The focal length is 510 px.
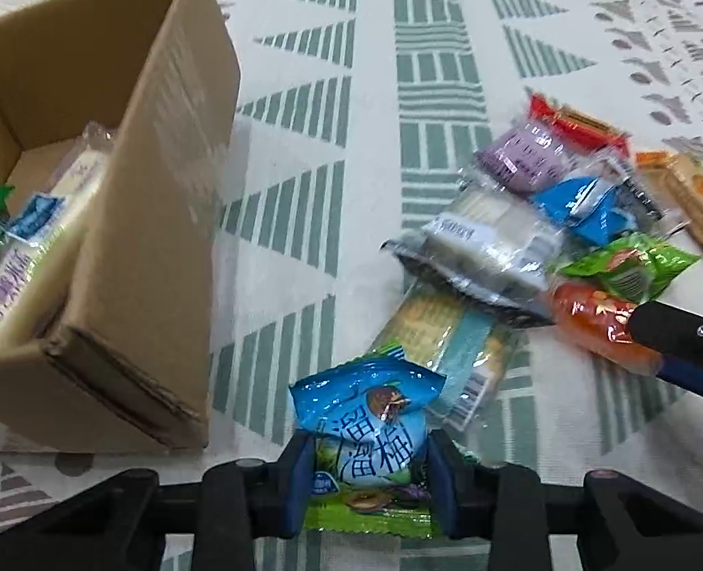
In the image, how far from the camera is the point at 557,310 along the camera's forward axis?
202mm

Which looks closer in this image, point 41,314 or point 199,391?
point 199,391

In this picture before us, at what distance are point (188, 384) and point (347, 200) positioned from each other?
0.430 ft

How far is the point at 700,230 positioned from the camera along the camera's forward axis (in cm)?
23.3

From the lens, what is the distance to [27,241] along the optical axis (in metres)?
0.179

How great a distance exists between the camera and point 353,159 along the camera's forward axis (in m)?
0.260

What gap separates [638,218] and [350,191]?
0.495 ft

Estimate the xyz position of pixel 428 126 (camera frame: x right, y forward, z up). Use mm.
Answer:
(43, 277, 91)

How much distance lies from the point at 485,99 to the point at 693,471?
237 mm

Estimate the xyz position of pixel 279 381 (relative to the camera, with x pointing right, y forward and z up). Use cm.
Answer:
(-2.8, 19.4, -3.7)

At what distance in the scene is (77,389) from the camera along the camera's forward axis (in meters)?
0.100

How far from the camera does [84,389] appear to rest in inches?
4.01

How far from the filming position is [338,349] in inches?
7.93

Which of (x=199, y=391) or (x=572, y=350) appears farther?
(x=572, y=350)

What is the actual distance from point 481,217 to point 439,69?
160 millimetres

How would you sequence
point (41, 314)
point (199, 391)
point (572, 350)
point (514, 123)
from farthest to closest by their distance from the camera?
point (514, 123), point (572, 350), point (41, 314), point (199, 391)

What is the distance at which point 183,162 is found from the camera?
0.160 metres

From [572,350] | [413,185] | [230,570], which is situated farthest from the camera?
[413,185]

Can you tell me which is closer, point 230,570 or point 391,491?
point 230,570

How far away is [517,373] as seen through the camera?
197mm

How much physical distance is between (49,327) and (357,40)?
26.7 centimetres

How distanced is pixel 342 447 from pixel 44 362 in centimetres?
7.7

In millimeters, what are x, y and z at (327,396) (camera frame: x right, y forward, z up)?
(-7, 138, -30)
